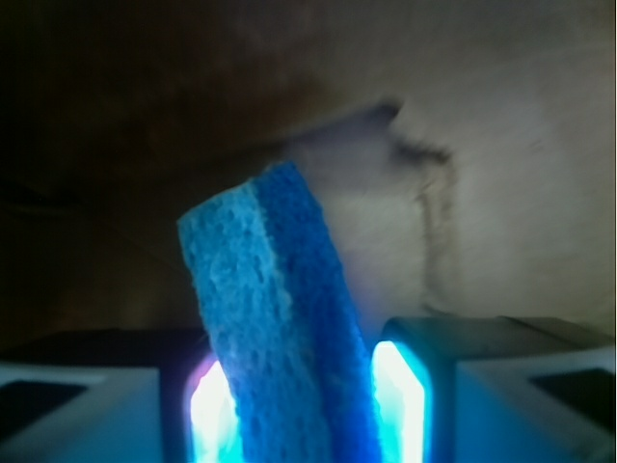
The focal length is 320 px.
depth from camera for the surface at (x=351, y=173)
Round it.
7 cm, roughly.
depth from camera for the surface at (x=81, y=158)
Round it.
7 cm, roughly.
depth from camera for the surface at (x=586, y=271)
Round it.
7 cm, roughly.
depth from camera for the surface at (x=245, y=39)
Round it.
7 cm, roughly.
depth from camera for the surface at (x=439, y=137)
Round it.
7 cm, roughly.
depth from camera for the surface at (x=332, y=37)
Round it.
7 cm, roughly.
